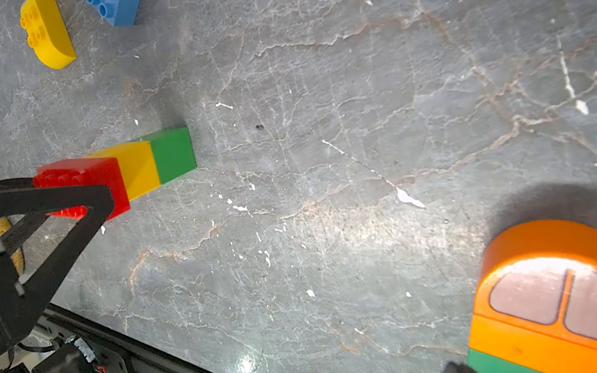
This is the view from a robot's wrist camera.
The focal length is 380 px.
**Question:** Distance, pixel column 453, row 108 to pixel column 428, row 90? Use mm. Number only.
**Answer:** 15

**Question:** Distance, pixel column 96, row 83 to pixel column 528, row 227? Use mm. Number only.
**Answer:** 336

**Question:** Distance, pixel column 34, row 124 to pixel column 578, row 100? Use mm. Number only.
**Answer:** 478

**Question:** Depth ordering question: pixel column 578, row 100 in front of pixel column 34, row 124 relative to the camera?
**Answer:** Yes.

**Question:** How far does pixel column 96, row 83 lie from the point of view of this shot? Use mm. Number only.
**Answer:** 321

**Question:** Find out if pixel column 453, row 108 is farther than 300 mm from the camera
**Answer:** No.

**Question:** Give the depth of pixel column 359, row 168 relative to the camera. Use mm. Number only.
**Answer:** 228

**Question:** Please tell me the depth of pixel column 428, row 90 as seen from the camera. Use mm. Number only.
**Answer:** 196

